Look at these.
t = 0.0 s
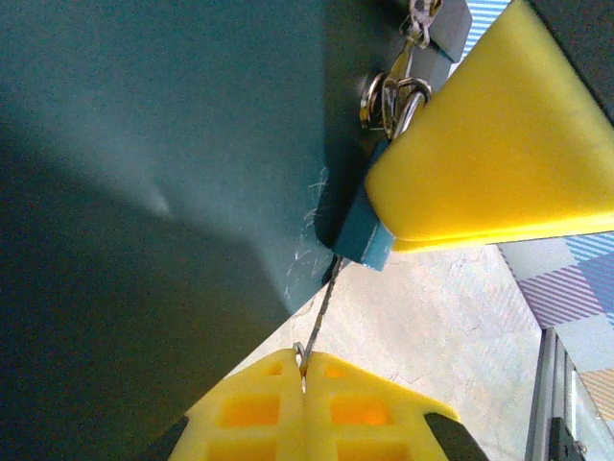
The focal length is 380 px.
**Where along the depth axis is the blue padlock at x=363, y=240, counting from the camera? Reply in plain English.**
The camera depth at the blue padlock at x=363, y=240 is 7.3 cm.

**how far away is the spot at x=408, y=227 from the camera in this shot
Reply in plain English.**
The spot at x=408, y=227 sits 7.0 cm from the camera.

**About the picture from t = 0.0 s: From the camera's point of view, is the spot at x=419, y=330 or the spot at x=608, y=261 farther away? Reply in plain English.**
Between the spot at x=608, y=261 and the spot at x=419, y=330, the more distant from the lens is the spot at x=608, y=261.

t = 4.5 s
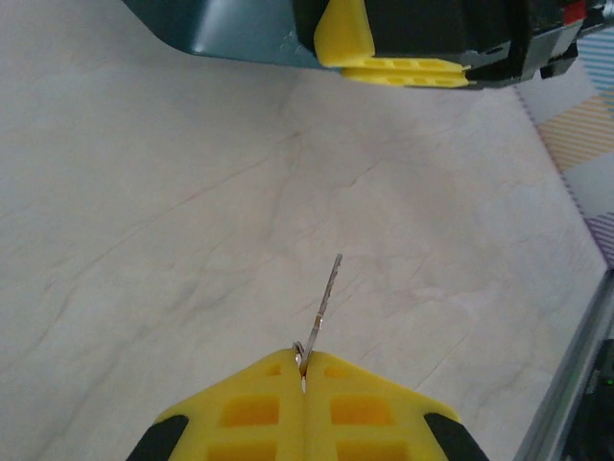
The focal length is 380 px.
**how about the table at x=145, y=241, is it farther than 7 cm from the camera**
Yes.

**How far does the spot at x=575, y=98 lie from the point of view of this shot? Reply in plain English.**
The z-distance from the camera to the spot at x=575, y=98 is 58.4 cm.

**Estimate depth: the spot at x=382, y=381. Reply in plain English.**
The spot at x=382, y=381 lies at roughly 7.5 cm from the camera.

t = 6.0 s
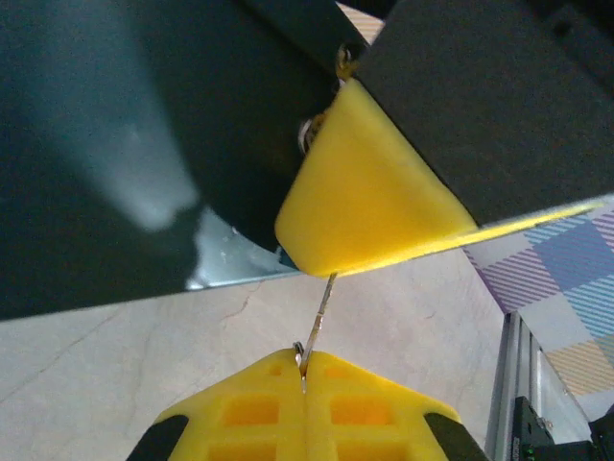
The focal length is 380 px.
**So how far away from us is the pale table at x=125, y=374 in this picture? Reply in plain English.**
The depth of the pale table at x=125, y=374 is 16.5 cm.

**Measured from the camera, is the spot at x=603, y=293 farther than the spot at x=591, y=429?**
Yes.

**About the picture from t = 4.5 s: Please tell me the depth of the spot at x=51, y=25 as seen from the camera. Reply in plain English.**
The camera sees the spot at x=51, y=25 at a depth of 18.2 cm.

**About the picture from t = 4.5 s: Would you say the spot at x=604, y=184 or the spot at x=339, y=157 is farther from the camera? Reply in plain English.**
Depth comparison of the spot at x=604, y=184 and the spot at x=339, y=157: the farther is the spot at x=604, y=184.

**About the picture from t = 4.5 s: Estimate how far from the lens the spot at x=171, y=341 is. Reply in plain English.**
The spot at x=171, y=341 lies at roughly 16.7 cm from the camera.

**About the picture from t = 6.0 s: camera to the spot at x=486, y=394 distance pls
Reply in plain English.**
The z-distance from the camera to the spot at x=486, y=394 is 40.7 cm.

